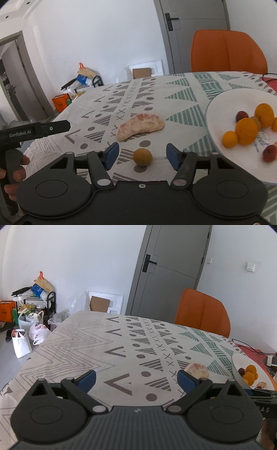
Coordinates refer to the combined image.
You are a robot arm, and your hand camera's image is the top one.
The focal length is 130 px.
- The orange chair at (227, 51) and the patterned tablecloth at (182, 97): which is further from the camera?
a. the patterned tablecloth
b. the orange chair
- b
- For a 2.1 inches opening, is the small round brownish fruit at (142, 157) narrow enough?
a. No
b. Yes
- b
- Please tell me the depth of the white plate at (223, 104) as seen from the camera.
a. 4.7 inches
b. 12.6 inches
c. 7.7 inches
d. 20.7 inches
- c
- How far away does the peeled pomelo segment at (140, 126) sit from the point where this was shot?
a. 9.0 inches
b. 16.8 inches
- a
